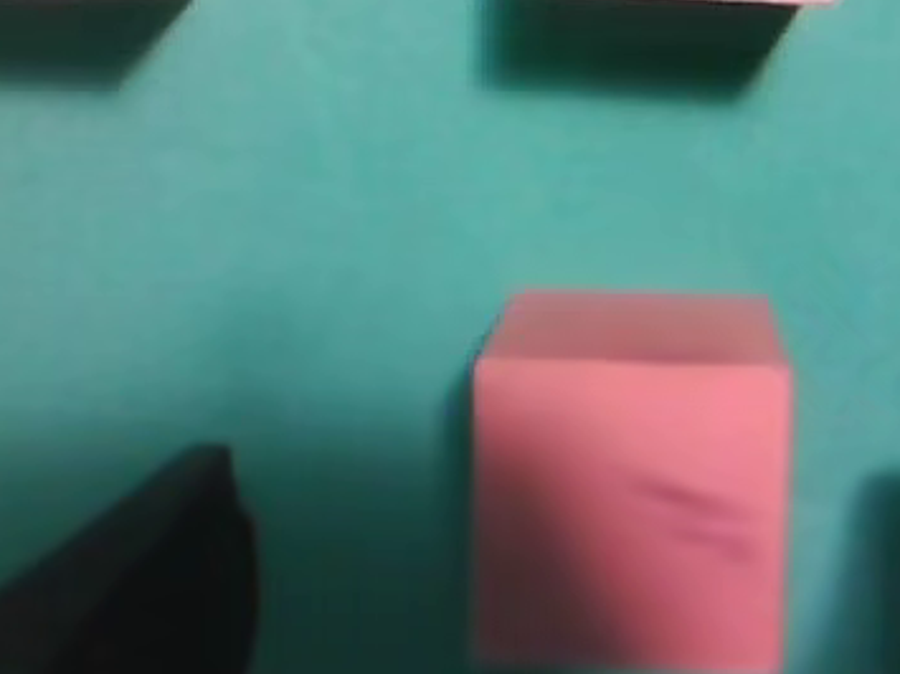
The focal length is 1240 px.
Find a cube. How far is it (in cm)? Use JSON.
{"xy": [632, 416], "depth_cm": 11.4}
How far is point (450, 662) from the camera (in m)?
0.150
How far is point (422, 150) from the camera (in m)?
0.141
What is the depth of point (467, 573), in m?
0.148
